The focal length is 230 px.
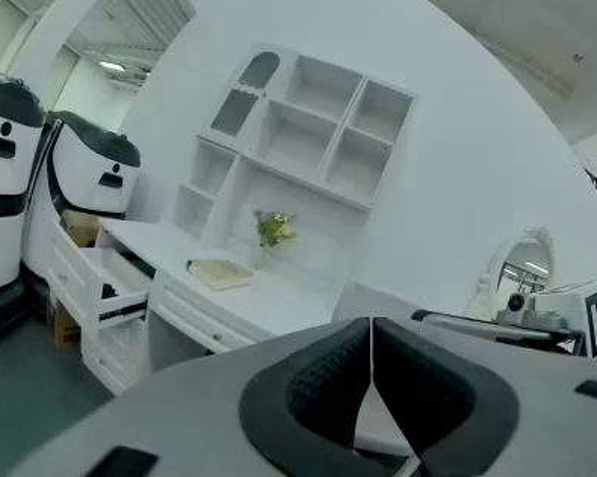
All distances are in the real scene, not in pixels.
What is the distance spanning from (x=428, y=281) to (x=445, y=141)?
797mm

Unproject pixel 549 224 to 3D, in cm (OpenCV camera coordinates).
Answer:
(154.7, -4.2, 87.9)

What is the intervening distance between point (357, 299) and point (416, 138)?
0.917 meters

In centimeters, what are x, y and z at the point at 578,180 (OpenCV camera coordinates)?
(191.2, -36.1, 78.9)

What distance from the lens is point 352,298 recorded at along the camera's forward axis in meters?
1.075

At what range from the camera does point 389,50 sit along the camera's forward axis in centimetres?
104.3

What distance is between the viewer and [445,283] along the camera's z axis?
1040 millimetres

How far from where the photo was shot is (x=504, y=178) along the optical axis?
936 millimetres

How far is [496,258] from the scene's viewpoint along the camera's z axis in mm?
954

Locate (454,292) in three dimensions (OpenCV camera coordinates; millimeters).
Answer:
(813, 318, 1031)

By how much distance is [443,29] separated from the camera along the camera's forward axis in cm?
94.1

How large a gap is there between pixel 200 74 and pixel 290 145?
2.910ft

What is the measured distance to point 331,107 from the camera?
1.173 meters

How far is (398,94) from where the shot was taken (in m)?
0.914

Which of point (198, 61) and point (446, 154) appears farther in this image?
point (198, 61)

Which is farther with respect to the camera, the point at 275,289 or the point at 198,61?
the point at 198,61

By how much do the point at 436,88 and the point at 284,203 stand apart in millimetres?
1119

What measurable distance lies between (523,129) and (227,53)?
6.771 ft

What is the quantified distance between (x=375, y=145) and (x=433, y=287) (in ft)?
2.631

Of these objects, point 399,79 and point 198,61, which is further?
point 198,61

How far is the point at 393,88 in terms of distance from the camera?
2.946ft
